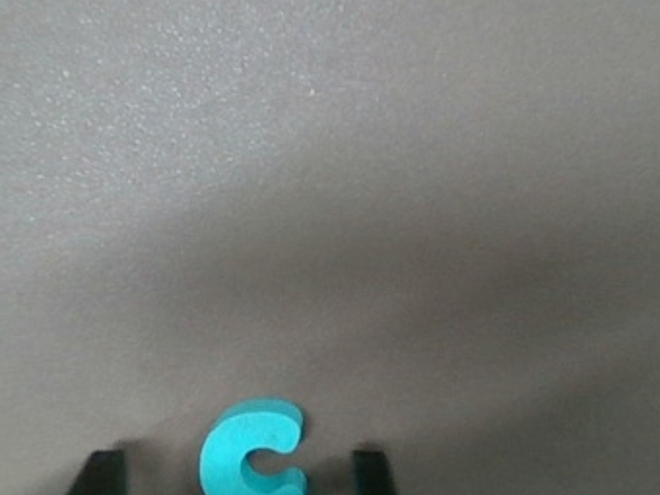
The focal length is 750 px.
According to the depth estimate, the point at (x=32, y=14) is 15.1 cm from the camera.
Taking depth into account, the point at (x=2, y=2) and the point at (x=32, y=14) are 0.7 cm apart.
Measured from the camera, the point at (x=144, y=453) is 16.1 cm away.
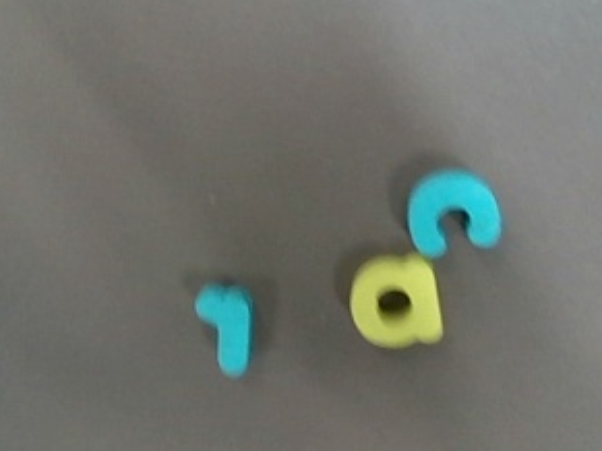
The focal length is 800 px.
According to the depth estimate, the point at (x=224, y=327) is 23.9 cm from the camera.
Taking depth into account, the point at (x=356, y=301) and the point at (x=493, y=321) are 4.1 cm apart.
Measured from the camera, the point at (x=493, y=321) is 23.9 cm away.
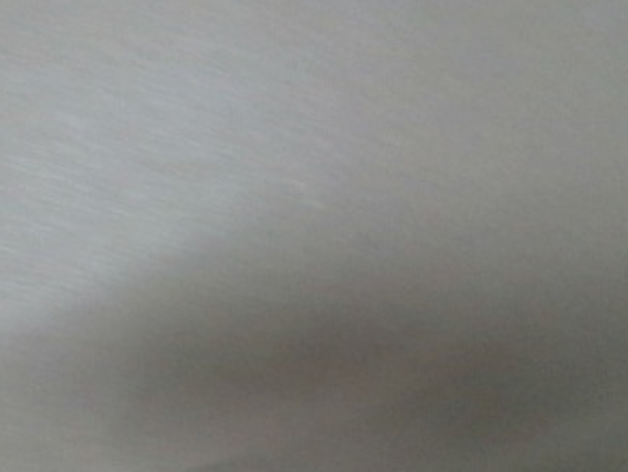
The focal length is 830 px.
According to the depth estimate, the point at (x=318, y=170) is 16.2 cm from the camera.
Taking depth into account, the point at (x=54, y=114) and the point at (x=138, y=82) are 1.7 cm apart.
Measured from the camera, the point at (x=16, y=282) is 15.7 cm away.
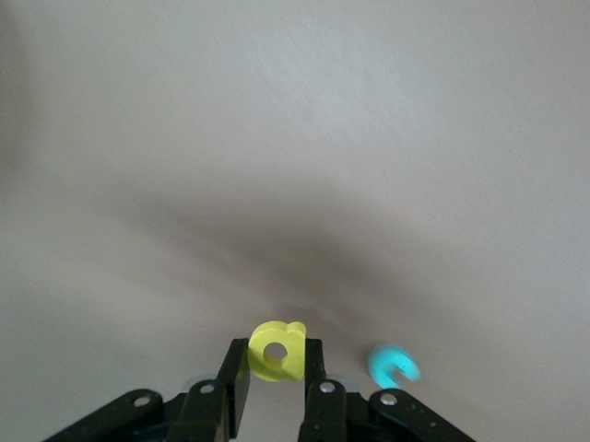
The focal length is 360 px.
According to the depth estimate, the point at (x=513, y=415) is 21.5 cm from the camera.
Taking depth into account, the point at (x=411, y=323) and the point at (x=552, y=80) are 14.8 cm apart.
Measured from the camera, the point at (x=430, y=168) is 19.1 cm away.
